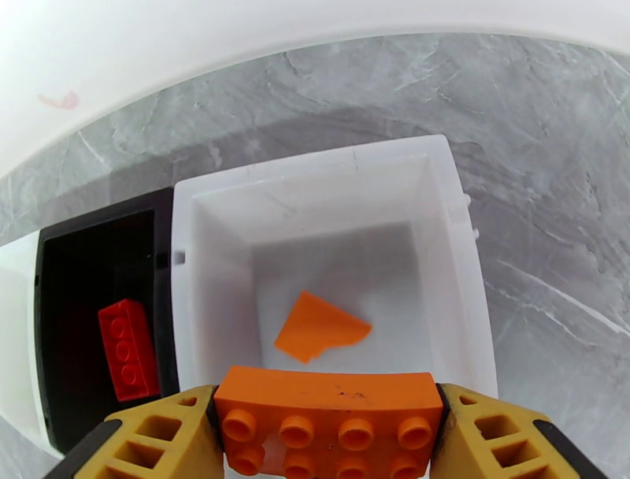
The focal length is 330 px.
> please estimate depth for the point at (515, 18)
I need it in metres. Roughly is fine.
0.23 m
> What's nearer the camera in this picture, the point at (106, 147) or the point at (520, 347)?
the point at (520, 347)
> What's farther from the viewpoint: the point at (242, 249) or the point at (114, 161)?
the point at (114, 161)
> I'm checking: the point at (408, 132) further than 0.09 m from the camera? Answer yes or no.
yes
